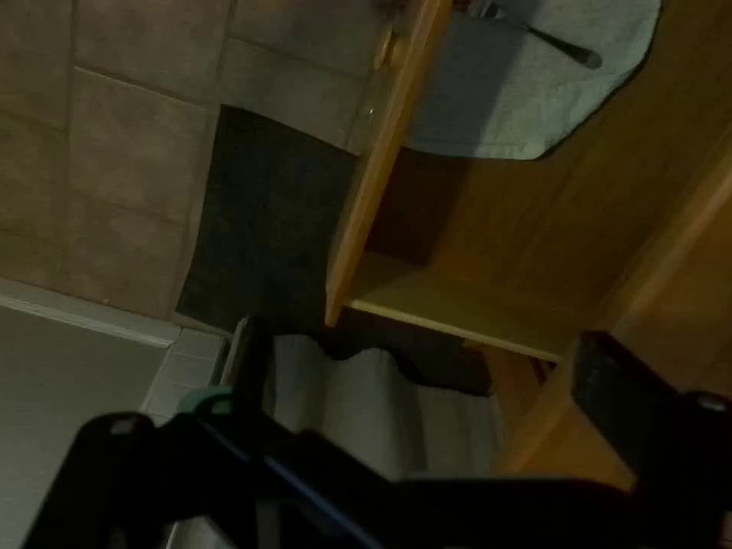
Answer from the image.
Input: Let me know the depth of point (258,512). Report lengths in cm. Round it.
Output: 10cm
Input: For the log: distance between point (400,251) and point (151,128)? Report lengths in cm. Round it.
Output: 89cm
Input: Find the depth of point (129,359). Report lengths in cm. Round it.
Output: 149cm
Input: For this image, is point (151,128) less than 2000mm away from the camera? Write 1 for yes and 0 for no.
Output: 1
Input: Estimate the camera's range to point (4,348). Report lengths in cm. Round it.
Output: 140cm
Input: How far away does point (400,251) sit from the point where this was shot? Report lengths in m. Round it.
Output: 0.71m
